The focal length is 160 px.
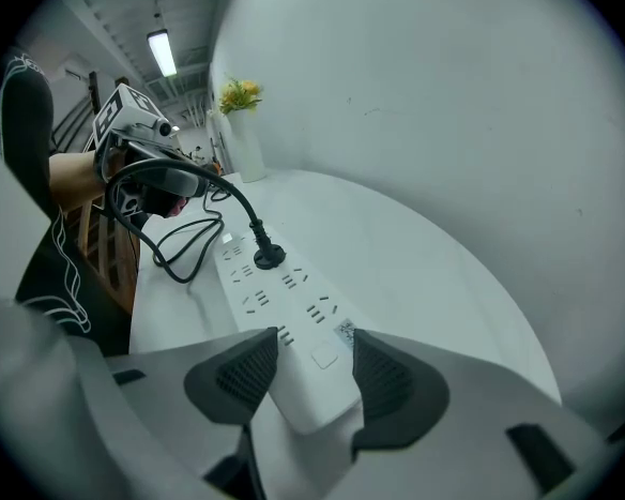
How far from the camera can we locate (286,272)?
6.42 inches

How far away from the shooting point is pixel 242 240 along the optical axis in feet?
0.692

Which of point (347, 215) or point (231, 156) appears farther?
point (231, 156)

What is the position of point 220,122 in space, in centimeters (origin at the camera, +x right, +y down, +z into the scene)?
(-151.9, -211.9, 205.5)

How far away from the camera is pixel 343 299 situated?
0.139 metres

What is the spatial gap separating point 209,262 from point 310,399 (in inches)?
8.80

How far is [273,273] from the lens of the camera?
163 millimetres

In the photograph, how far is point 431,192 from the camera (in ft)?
0.892

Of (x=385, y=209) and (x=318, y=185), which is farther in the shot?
(x=318, y=185)

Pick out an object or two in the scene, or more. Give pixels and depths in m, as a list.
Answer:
- white power strip [280,300]: 0.140 m
- black plug [268,257]: 0.166 m

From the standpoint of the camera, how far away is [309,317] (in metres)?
0.126

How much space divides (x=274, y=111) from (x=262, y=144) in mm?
296

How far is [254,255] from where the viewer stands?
17.7 cm

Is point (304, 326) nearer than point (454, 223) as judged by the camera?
Yes

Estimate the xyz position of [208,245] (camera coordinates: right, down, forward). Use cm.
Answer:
(-18.1, -0.8, 25.2)

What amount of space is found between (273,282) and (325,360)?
0.085 m

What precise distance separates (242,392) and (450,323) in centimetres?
18.9

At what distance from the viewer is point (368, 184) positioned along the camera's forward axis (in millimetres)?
414
